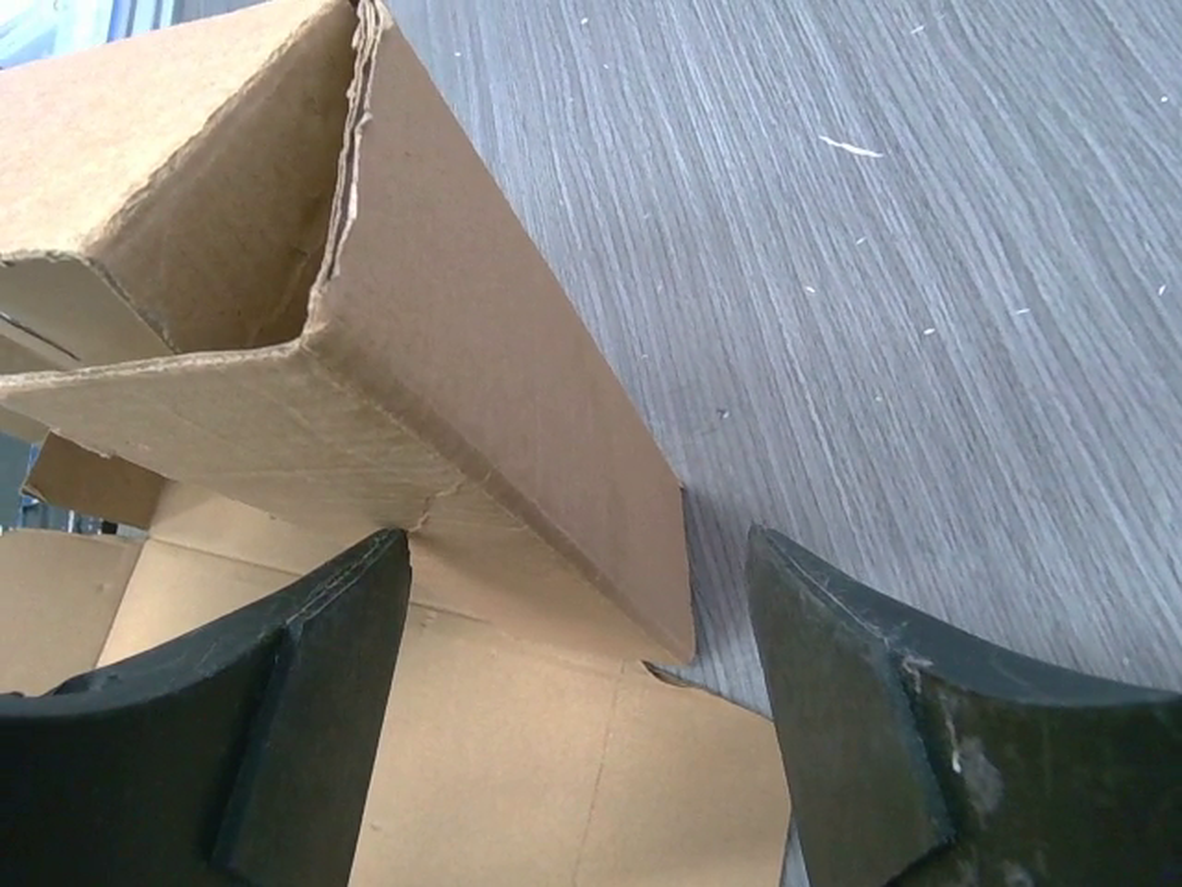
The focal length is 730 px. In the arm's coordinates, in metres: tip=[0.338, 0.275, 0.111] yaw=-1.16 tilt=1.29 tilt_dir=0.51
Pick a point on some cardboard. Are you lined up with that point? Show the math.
Cardboard: at (181, 257)
Spot straight below the gripper: (570, 538)
Offset right in the picture ≈ -0.018 m
Offset up in the picture ≈ 0.012 m
Picture right, in the arm's axes = (cos(yaw), sin(yaw)) = (cos(-1.16), sin(-1.16)) = (0.399, -0.917)
Picture up, in the arm's axes = (-sin(yaw), cos(yaw)) = (0.917, 0.399)
Move = offset right · picture right + offset up · picture up = -0.018 · (0.399, -0.917) + 0.012 · (0.917, 0.399) = (0.004, 0.021) m
Target = tip + move = (0.338, 0.275) + (0.004, 0.021) = (0.342, 0.296) m
Length of the move = √(0.004² + 0.021²) = 0.021 m
Lined up (within 0.02 m)? 0.021 ≥ 0.02, so no
